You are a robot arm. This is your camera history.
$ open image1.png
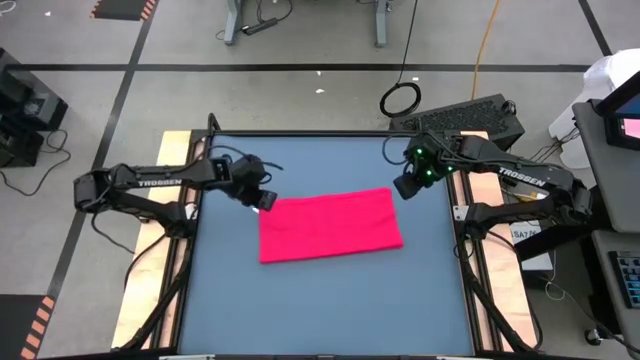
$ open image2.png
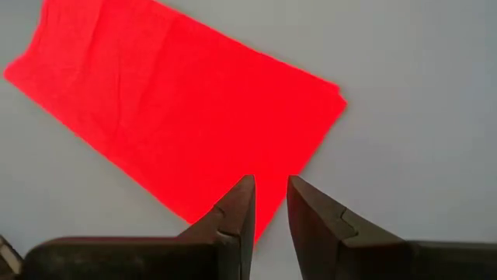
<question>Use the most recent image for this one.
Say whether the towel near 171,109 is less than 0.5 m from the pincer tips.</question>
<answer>Yes.</answer>
